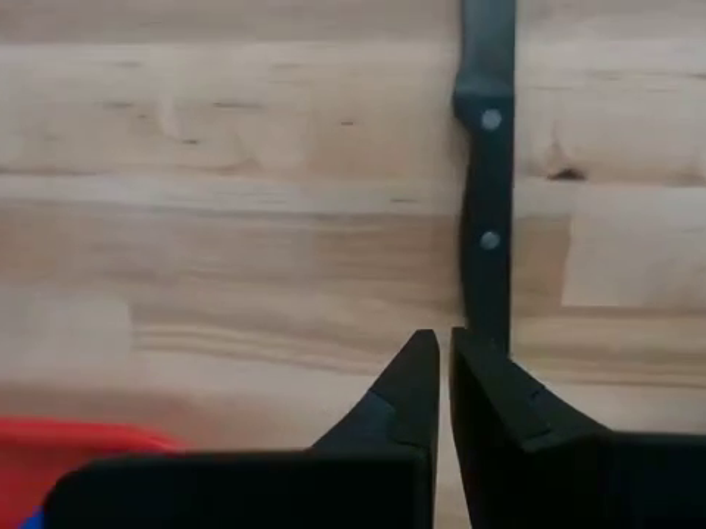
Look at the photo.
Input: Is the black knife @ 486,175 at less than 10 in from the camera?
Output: Yes
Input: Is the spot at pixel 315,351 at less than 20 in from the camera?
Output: Yes
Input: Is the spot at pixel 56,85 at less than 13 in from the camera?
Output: Yes
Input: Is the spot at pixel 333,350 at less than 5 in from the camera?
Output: No
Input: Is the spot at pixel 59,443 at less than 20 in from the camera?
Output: Yes
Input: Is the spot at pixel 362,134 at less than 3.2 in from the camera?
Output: No
